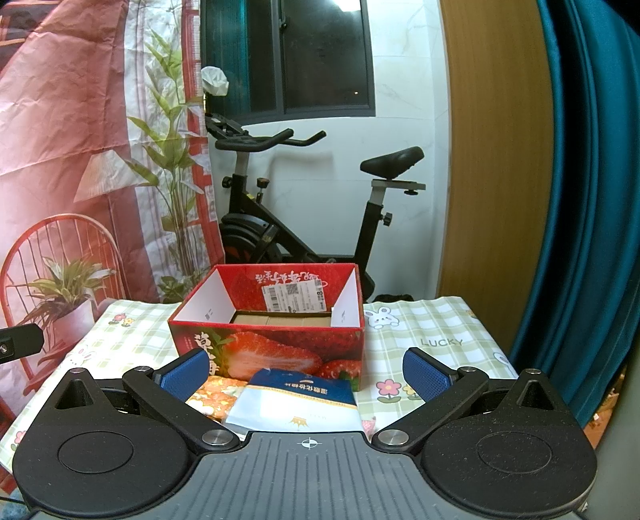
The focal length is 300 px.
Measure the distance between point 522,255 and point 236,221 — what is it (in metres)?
1.119

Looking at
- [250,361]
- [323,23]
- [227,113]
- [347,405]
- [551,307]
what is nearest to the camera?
[347,405]

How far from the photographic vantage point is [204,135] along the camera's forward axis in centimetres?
103.8

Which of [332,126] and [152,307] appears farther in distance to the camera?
[332,126]

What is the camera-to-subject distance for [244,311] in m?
0.679

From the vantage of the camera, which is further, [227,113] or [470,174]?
[227,113]

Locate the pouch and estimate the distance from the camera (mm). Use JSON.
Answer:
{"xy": [298, 404], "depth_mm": 365}

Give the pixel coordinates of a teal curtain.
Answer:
(591, 180)

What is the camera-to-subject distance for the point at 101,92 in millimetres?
564

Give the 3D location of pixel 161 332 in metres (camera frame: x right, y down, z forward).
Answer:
(-0.340, 0.122, 0.632)

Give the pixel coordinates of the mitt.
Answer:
[213, 393]

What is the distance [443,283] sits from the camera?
79.8 cm

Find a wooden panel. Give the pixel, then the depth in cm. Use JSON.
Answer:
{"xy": [492, 159], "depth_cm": 60.6}

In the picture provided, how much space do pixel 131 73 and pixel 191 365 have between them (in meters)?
0.988

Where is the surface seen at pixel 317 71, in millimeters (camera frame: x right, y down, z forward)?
(55, -1084, 1282)

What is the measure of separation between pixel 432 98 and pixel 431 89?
0.141ft

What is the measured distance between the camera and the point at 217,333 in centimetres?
43.5

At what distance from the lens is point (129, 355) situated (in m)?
0.551

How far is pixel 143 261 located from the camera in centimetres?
87.1

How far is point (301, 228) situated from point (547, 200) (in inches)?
45.74

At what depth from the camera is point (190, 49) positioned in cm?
82.8
